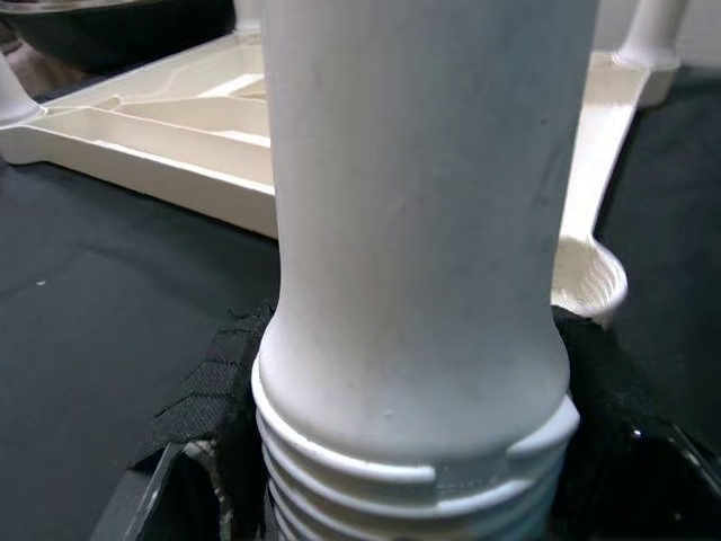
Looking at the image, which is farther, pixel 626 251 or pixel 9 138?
pixel 9 138

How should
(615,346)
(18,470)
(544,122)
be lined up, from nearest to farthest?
1. (544,122)
2. (615,346)
3. (18,470)

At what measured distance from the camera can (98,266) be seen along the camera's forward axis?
0.990 ft

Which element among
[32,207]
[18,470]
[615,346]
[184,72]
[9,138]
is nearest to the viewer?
[615,346]

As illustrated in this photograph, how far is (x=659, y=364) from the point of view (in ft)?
0.696

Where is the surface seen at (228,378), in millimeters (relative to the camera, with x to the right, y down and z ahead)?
(-20, 16, 68)

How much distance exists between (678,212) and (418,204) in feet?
1.040

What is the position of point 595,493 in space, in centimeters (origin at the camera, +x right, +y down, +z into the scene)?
(3.1, 3.0, 6.1)

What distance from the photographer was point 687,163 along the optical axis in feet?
1.123

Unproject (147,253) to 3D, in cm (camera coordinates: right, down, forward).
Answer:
(-14.7, -1.2, 30.9)

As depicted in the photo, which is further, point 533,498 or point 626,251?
point 626,251

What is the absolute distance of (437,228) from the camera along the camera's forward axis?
5.3 cm

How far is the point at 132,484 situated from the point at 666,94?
539 millimetres

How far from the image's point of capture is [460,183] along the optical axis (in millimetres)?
52

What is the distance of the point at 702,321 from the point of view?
22.9 centimetres

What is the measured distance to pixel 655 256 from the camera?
0.879ft

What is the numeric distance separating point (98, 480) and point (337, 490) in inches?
7.14

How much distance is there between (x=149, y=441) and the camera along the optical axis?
0.194 feet

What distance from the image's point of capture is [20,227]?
34.5 centimetres

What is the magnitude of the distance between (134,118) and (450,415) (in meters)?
0.427

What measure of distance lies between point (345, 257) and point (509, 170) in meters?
0.022

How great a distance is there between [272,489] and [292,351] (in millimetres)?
24
